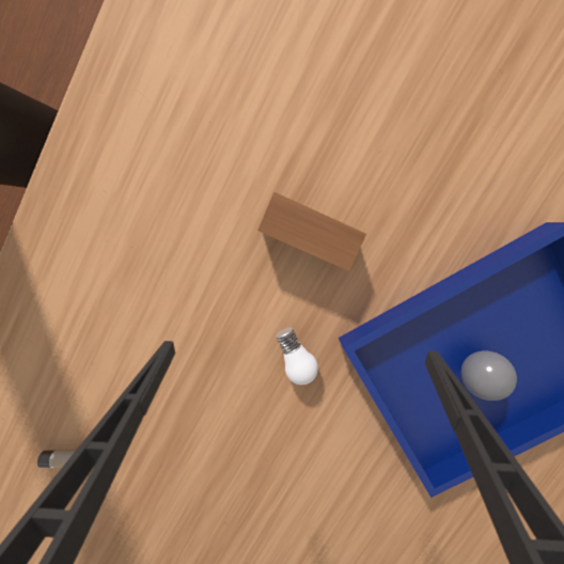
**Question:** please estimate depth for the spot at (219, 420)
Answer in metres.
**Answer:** Around 0.316 m.

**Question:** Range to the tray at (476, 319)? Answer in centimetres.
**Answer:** Around 29.4 cm.

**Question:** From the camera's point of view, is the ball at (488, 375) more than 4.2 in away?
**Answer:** Yes.

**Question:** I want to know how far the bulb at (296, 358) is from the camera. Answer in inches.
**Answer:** Around 11.0 in.

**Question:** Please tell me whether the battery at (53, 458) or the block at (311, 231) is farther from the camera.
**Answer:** The battery.

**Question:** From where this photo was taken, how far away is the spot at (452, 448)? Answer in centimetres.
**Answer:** Around 31.5 cm.

